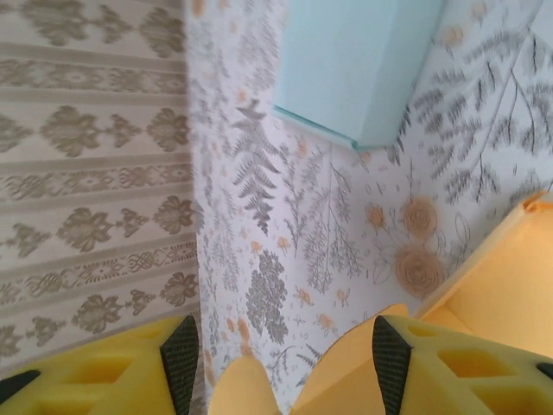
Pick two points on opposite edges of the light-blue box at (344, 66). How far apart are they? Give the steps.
Physical size: about 10.7 cm
Opposite edges: (280, 57), (416, 78)
Size in pixels = sqrt((416 - 280)^2 + (78 - 57)^2) = 138 px
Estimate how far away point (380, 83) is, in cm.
21.2
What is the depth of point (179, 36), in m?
0.514
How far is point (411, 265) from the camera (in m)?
0.256
